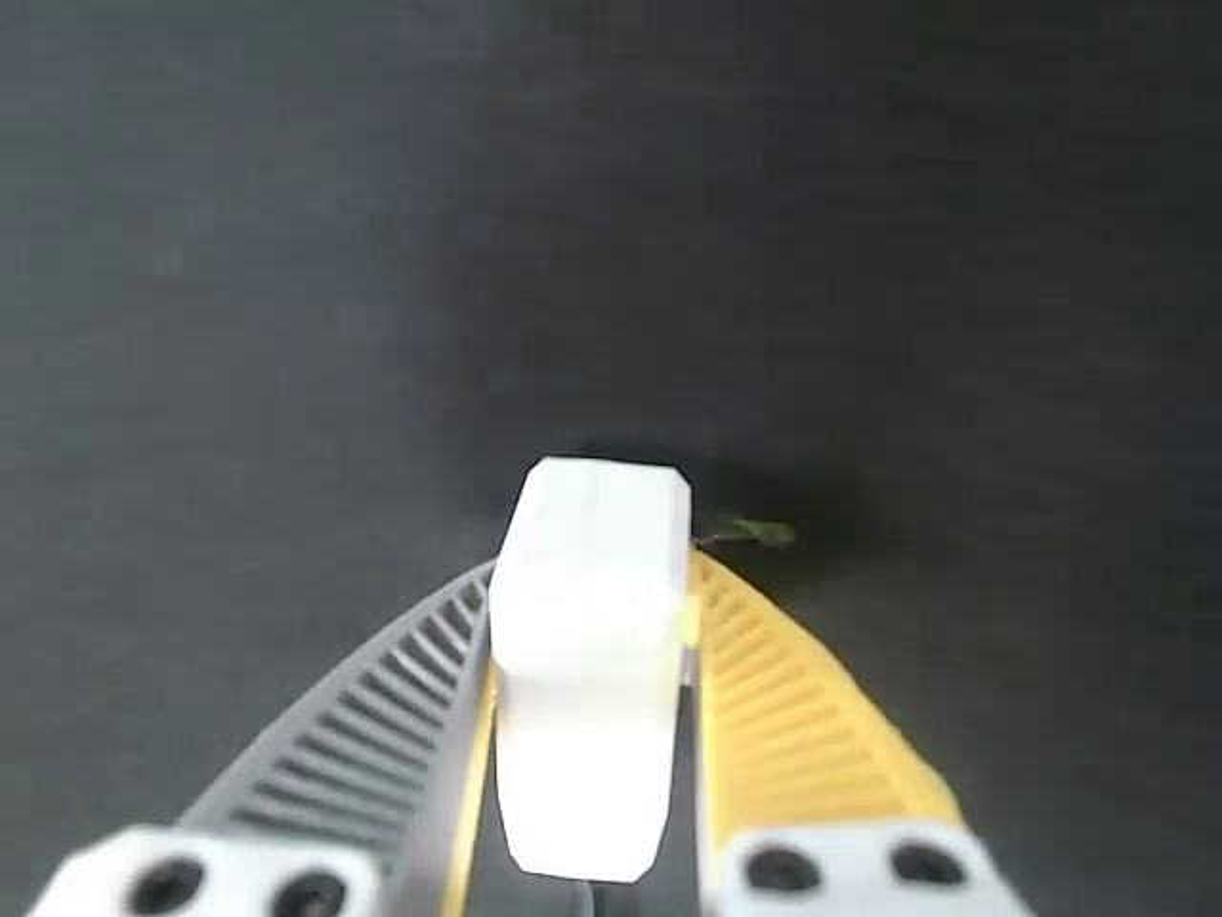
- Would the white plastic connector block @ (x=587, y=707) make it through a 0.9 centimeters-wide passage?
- No.
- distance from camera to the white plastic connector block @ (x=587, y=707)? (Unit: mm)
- The white plastic connector block @ (x=587, y=707) lies at roughly 105 millimeters from the camera.
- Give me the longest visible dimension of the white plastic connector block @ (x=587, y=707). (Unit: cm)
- The object referred to as the white plastic connector block @ (x=587, y=707) is roughly 5.9 centimeters long.
